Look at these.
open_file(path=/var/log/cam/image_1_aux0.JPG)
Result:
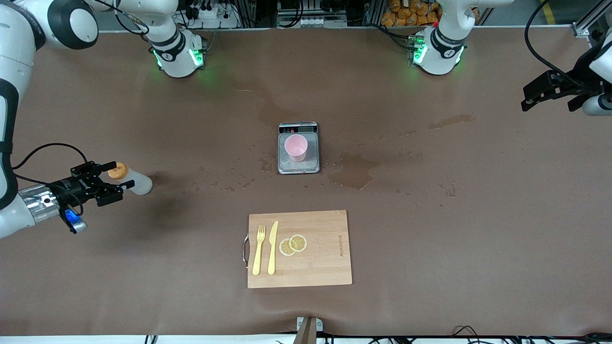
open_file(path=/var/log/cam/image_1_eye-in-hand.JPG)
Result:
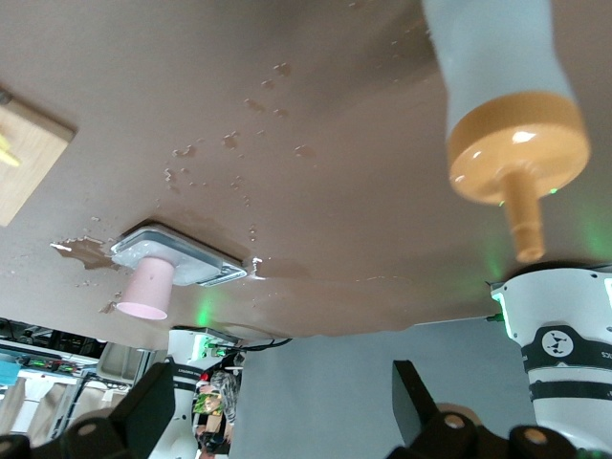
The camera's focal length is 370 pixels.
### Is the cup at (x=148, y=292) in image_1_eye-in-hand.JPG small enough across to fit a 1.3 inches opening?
no

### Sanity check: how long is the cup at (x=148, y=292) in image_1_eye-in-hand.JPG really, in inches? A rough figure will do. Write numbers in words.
four inches

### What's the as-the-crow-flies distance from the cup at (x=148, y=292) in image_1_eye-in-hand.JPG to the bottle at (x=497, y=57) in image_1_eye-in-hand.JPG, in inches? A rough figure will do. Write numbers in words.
twenty-one inches

